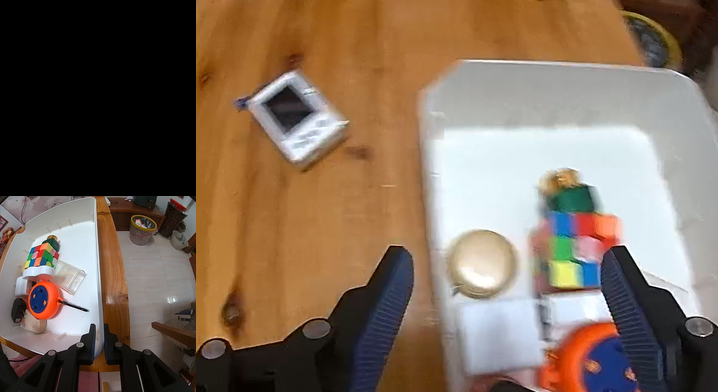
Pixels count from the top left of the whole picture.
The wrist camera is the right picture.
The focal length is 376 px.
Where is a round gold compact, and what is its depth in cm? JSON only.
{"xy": [485, 264], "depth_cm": 27.0}
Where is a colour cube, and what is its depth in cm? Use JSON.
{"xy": [577, 251], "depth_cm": 25.5}
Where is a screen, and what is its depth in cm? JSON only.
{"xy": [295, 119], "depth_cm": 29.0}
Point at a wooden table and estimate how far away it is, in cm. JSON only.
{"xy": [246, 238], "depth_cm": 25.7}
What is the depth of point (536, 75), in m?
0.298
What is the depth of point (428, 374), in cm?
24.1
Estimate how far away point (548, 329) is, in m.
0.255
